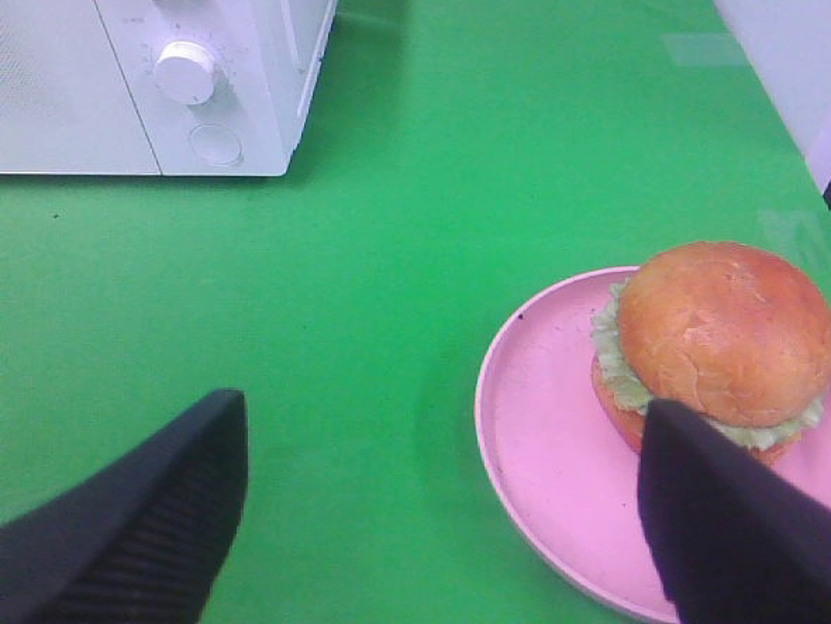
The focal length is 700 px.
The forward offset of the round pink plate at [544, 433] from the gripper's fingertips along the tool axis is 22 centimetres.
With respect to the fingers, the round pink plate at [544, 433] is located on the right.
